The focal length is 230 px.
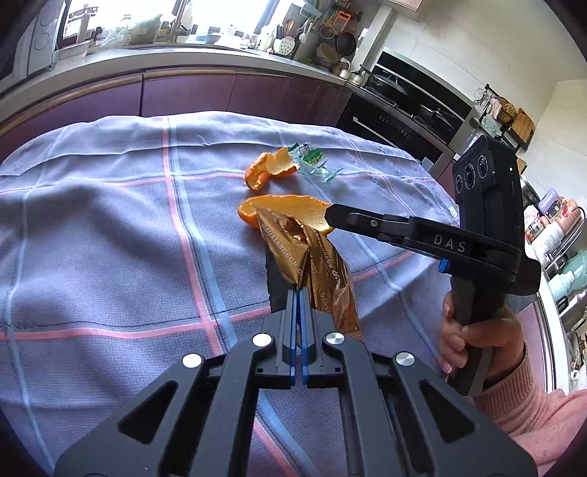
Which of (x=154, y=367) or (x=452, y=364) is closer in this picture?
(x=154, y=367)

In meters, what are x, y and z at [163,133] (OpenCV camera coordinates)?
(-0.166, -0.129, 0.224)

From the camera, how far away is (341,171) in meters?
0.34

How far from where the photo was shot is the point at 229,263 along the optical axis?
0.525 feet

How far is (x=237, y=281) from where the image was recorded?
0.15m

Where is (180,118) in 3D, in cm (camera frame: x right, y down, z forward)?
(-16.6, -17.0, 26.0)

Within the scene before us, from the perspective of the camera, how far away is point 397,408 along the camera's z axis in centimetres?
5.1

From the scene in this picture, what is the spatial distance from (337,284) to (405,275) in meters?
0.13

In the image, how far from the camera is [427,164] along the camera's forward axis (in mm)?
1338

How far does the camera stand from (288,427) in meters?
0.10

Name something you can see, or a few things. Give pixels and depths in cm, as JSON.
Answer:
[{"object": "cloth-covered table", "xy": [110, 219], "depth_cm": 13.1}, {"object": "gold snack wrapper", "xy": [316, 264], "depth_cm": 13.6}]

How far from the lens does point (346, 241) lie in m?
0.23

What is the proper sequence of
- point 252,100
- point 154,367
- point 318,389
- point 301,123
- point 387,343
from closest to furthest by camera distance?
point 154,367
point 318,389
point 387,343
point 252,100
point 301,123

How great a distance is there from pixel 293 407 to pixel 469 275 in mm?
146

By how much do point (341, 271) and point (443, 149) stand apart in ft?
5.23

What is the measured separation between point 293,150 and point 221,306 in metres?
0.22

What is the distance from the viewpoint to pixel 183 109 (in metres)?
0.53
